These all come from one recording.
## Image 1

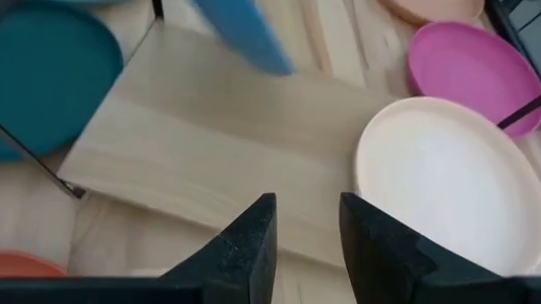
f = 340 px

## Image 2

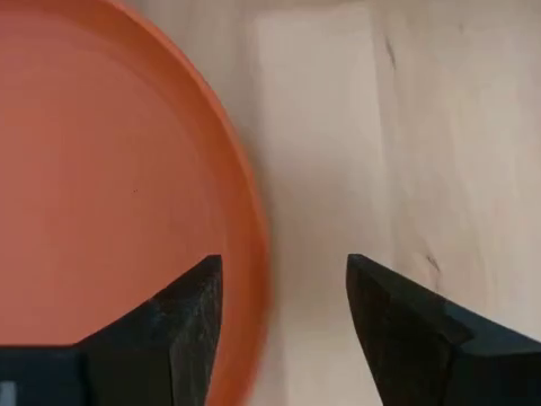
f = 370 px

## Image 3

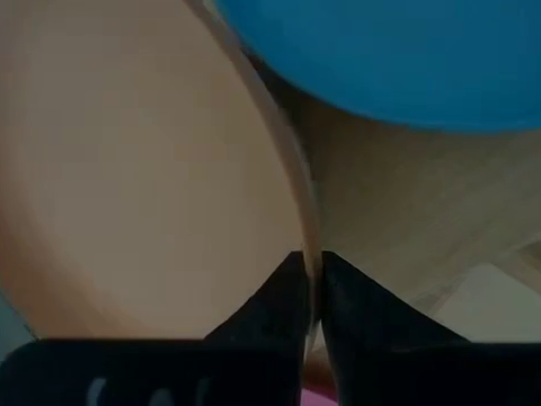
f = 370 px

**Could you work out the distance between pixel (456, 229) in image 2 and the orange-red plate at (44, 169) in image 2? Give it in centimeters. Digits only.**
14.8

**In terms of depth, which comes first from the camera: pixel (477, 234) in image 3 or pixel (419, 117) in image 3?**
pixel (419, 117) in image 3

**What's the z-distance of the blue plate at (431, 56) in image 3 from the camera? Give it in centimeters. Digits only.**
10.4

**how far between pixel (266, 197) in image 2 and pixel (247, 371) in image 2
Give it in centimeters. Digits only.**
5.9

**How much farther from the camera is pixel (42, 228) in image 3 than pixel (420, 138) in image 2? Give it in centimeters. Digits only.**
6.7

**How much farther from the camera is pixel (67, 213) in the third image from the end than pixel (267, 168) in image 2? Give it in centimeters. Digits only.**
17.6

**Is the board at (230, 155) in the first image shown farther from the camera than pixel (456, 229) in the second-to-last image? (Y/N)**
Y

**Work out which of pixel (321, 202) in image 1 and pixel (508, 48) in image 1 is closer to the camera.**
pixel (321, 202) in image 1

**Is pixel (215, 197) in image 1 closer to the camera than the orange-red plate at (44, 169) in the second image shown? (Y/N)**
N

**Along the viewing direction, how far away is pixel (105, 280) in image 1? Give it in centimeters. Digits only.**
3.6

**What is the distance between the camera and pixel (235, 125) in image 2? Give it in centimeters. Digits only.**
13.2

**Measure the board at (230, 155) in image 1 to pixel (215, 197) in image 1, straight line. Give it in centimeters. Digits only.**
4.2

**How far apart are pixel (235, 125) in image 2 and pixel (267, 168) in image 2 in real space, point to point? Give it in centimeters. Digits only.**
2.0

